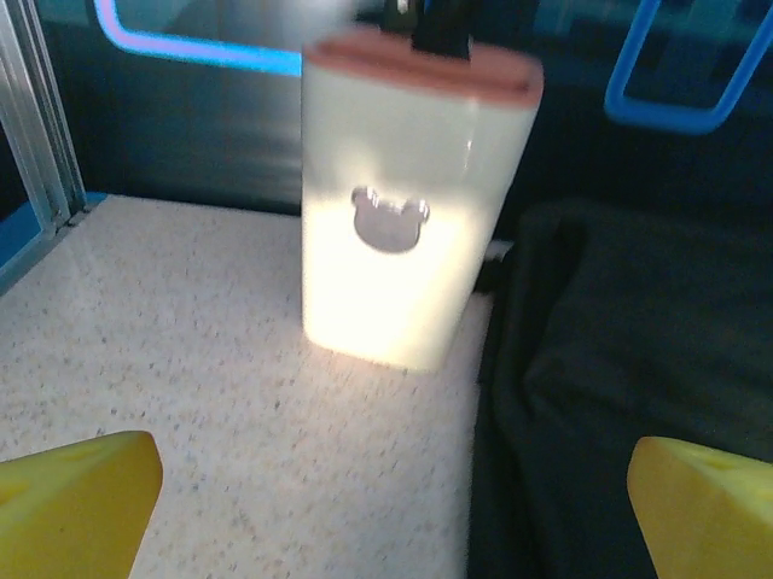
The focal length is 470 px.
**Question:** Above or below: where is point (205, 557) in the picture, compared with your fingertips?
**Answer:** below

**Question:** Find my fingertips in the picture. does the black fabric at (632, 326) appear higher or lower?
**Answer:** higher

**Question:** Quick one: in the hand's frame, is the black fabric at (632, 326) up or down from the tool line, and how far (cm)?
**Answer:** down by 9.0 centimeters

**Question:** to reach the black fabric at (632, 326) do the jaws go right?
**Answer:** yep

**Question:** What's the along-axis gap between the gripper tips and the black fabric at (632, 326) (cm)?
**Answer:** roughly 20.0 centimeters

